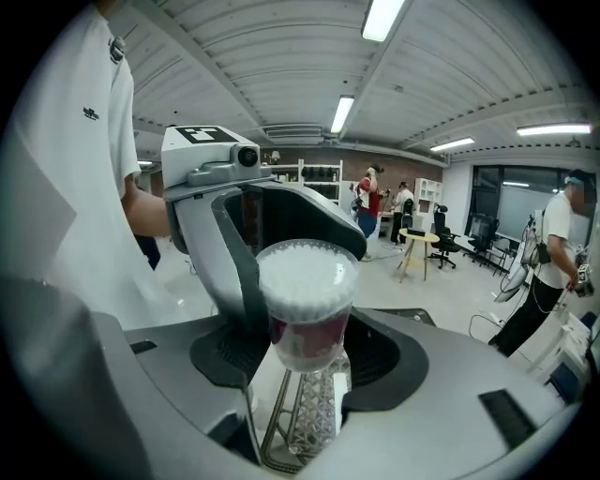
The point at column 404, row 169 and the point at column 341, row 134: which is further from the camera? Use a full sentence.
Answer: When the point at column 404, row 169 and the point at column 341, row 134 are compared by camera distance, the farther is the point at column 404, row 169.
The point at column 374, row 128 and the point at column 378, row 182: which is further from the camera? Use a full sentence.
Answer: When the point at column 374, row 128 and the point at column 378, row 182 are compared by camera distance, the farther is the point at column 378, row 182.
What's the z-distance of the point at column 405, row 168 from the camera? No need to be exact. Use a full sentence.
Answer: Seen from the camera, the point at column 405, row 168 lies at a depth of 12 ft.
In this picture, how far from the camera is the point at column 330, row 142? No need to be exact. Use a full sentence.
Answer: Along the camera's viewing axis, the point at column 330, row 142 is 11 ft out.
